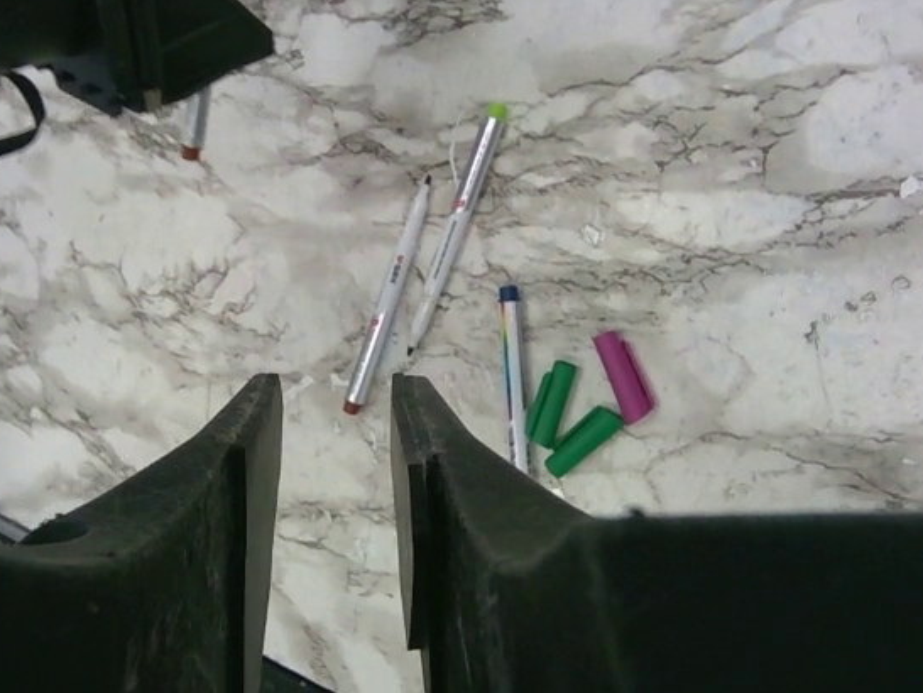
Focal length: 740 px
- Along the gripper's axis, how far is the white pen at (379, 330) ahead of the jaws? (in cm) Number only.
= 15.3
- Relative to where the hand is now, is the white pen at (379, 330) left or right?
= right
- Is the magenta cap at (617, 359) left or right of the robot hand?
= right
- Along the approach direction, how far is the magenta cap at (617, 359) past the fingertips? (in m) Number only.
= 0.105
